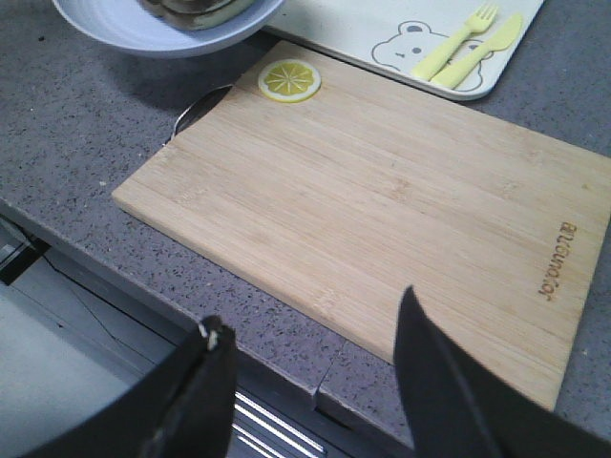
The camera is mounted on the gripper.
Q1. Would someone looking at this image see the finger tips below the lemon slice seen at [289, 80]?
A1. Yes.

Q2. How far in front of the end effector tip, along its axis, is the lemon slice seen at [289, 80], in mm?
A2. Close to 352 mm.

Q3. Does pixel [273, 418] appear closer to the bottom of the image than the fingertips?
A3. Yes.

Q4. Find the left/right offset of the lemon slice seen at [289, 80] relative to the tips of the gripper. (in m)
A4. Estimate: 0.02 m to the left.

